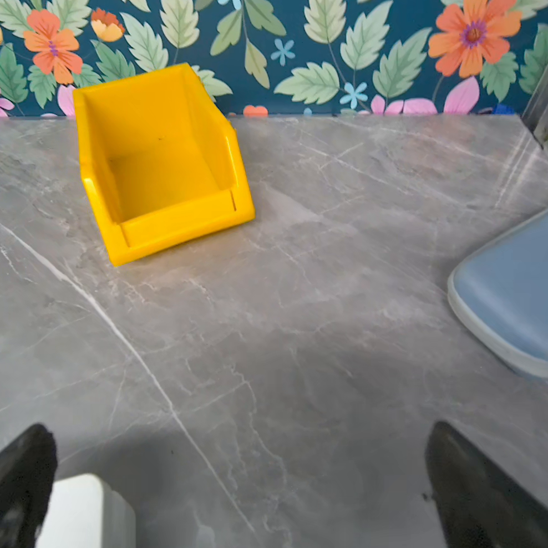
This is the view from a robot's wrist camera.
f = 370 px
Horizontally, the flat white box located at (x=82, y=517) is offset from the gripper to the left.
Horizontally, the yellow bin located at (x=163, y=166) is offset from the gripper to the left.
Measured along the approach axis, the fingertips are short of the yellow bin by 321mm.
The flat white box has a depth from the camera of 155mm.
